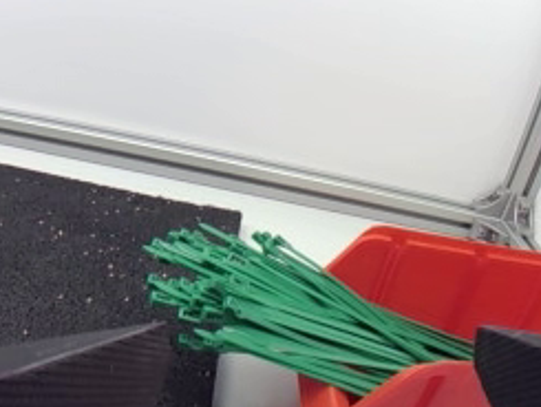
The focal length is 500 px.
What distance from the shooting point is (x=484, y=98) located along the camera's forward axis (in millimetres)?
624

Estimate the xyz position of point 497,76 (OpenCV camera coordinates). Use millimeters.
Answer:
(301, -172, 608)

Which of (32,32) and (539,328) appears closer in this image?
(539,328)

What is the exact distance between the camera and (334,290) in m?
0.352

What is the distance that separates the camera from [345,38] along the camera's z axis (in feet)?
1.975

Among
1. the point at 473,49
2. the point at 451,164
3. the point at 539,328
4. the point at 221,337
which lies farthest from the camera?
the point at 451,164

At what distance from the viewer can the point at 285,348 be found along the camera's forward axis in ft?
0.935

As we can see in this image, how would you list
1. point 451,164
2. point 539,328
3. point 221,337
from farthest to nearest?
point 451,164 > point 539,328 > point 221,337

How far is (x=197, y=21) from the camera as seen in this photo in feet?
1.965

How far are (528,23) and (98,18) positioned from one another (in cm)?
56.6

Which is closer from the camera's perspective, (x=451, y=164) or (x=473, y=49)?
(x=473, y=49)

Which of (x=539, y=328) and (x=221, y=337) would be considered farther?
(x=539, y=328)

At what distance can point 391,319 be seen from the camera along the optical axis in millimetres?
363

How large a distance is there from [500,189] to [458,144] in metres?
0.091

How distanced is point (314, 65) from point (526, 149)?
0.312 m

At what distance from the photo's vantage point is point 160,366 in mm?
102

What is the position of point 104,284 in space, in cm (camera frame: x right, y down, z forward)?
(-14.2, 6.8, 40.8)

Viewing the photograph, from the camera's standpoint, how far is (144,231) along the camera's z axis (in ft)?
1.623

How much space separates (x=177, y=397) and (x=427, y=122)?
0.487 meters

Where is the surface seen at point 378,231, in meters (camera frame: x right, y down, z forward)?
(0.078, 0.020, 0.357)

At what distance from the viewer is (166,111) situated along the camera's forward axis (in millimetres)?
654

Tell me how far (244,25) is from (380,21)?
17.1cm

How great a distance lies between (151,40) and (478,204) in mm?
500
